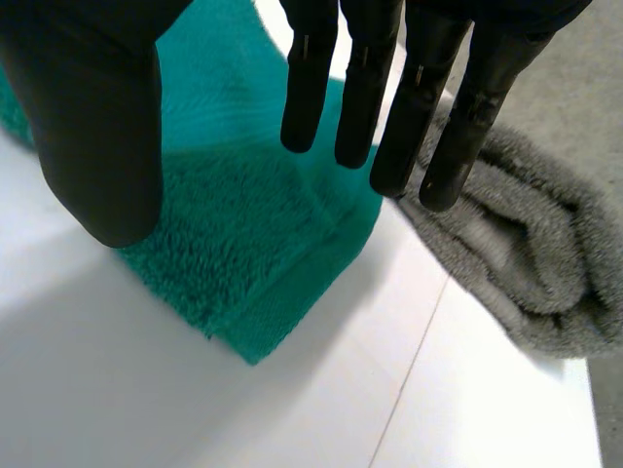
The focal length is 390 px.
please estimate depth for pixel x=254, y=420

From where the picture was taken, pixel x=254, y=420 is about 12.4 cm away.

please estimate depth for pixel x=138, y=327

From where the picture was taken, pixel x=138, y=327 is about 12.2 cm away.

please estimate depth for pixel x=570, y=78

From where the picture was taken, pixel x=570, y=78 is about 52.1 cm away.

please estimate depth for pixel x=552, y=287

From where the picture was taken, pixel x=552, y=287 is about 21.1 cm away.

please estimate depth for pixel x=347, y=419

From where the picture was taken, pixel x=347, y=419 is about 14.2 cm away.

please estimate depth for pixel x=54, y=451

From where the picture was taken, pixel x=54, y=451 is about 9.5 cm away.

